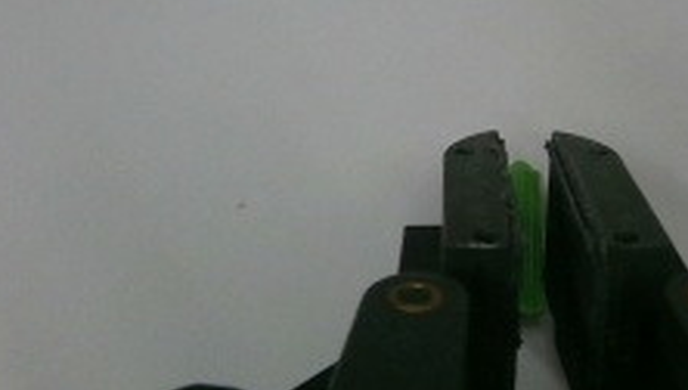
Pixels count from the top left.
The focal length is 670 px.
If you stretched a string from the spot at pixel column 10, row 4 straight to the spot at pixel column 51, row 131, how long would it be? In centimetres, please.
3.4
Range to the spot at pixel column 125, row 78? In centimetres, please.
13.9
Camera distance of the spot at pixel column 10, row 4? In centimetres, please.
15.2
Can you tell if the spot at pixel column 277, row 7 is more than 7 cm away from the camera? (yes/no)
Yes
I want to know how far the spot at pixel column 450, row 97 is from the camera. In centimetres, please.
12.1
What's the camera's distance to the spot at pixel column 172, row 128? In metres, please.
0.133
